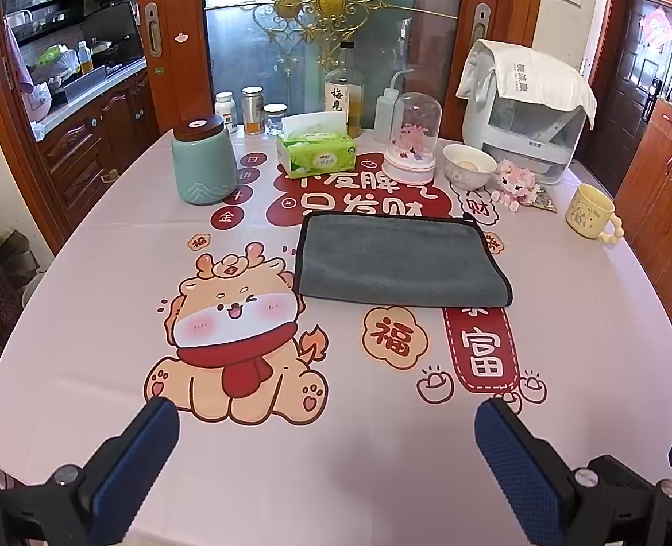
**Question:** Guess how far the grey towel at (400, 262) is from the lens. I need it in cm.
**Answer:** About 49.1 centimetres

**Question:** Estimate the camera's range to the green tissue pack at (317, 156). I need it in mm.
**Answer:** About 630 millimetres

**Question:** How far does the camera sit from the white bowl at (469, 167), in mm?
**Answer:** About 651 millimetres

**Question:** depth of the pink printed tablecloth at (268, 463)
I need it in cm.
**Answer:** About 30.4 centimetres

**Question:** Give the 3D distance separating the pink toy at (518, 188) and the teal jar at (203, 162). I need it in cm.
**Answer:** About 57.4 centimetres

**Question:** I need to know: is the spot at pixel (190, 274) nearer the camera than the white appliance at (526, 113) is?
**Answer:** Yep

